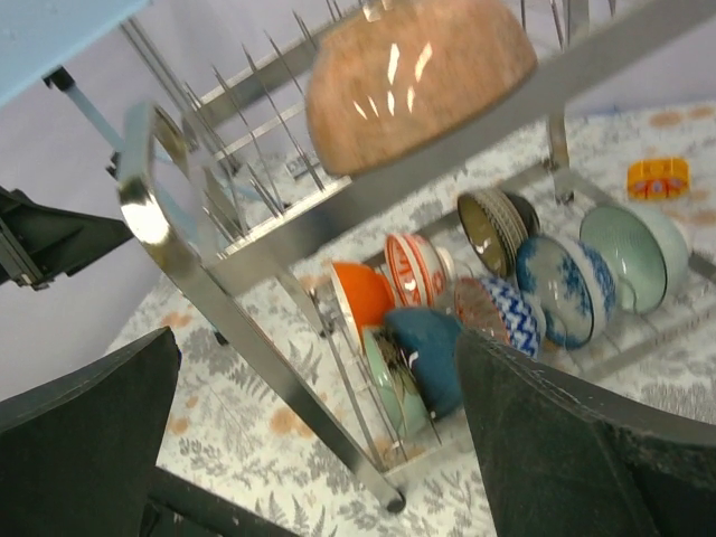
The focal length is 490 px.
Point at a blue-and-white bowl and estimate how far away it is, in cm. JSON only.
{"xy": [565, 274], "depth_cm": 47.2}
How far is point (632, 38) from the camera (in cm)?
24.8
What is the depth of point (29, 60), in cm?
57.2
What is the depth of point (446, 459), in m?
0.506
